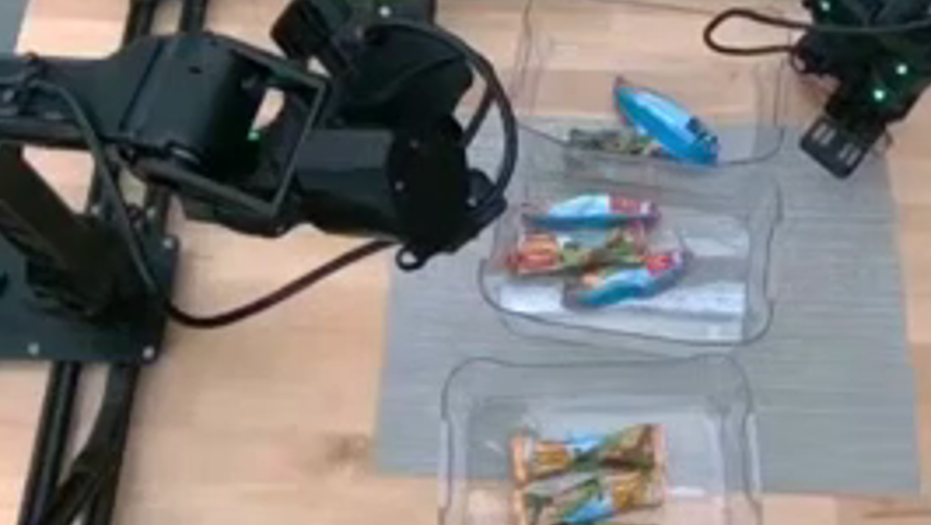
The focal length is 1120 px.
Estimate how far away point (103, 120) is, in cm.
53.6
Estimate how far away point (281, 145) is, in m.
0.55
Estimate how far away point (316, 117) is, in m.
0.56
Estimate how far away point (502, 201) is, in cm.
66.6
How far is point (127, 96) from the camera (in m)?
0.54
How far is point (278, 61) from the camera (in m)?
0.56
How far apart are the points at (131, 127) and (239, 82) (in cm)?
5.4
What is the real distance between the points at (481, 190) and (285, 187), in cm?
14.4
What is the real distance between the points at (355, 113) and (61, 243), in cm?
36.2
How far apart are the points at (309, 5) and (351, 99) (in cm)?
7.4
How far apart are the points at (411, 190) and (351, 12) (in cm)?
17.0
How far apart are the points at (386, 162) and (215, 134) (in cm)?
8.3
